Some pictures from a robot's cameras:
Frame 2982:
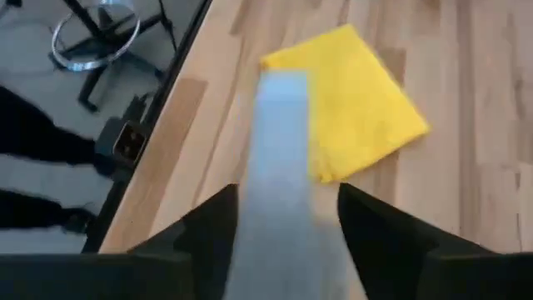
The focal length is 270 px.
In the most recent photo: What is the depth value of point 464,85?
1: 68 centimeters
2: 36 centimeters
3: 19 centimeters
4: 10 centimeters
2: 36 centimeters

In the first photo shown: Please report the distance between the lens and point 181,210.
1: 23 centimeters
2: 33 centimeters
2: 33 centimeters

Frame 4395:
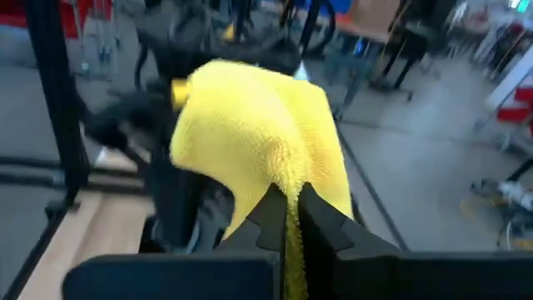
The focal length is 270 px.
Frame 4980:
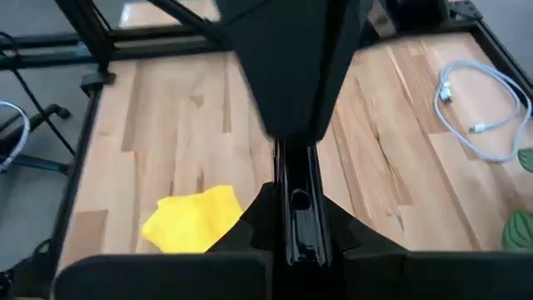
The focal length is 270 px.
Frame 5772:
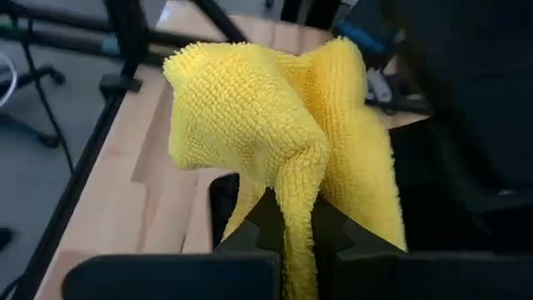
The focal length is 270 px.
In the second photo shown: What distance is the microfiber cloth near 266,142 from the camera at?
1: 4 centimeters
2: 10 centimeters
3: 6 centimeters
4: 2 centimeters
2: 10 centimeters

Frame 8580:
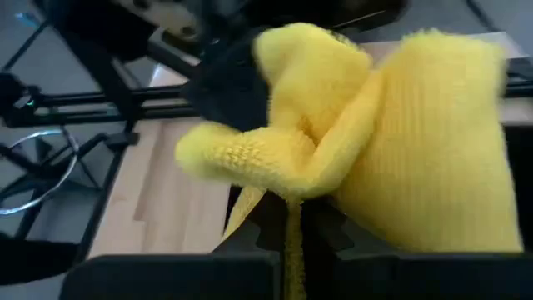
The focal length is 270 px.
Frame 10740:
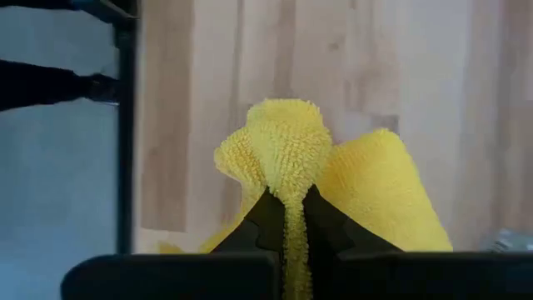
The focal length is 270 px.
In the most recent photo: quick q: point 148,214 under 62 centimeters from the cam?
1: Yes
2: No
1: Yes

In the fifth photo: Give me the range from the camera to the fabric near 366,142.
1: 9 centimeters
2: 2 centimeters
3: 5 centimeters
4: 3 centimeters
1: 9 centimeters

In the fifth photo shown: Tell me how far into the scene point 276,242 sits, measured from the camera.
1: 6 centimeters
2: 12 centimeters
1: 6 centimeters

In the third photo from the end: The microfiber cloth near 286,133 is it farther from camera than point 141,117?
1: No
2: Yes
1: No

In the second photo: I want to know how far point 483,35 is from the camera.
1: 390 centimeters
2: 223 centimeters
1: 390 centimeters

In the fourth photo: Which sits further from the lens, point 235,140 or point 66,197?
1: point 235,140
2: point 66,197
2: point 66,197

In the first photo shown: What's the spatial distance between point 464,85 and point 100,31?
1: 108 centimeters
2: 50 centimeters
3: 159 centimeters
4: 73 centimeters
3: 159 centimeters

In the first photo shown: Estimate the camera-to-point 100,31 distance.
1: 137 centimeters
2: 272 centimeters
1: 137 centimeters

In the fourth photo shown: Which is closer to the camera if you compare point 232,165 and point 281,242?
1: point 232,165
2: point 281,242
2: point 281,242

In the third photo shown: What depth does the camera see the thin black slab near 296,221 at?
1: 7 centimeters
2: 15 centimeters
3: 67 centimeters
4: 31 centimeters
1: 7 centimeters

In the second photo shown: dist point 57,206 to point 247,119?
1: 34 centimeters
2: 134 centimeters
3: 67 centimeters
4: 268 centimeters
3: 67 centimeters

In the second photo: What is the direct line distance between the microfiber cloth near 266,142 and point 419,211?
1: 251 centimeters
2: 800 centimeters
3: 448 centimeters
1: 251 centimeters

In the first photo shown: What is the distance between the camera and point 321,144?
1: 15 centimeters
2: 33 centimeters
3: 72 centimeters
2: 33 centimeters

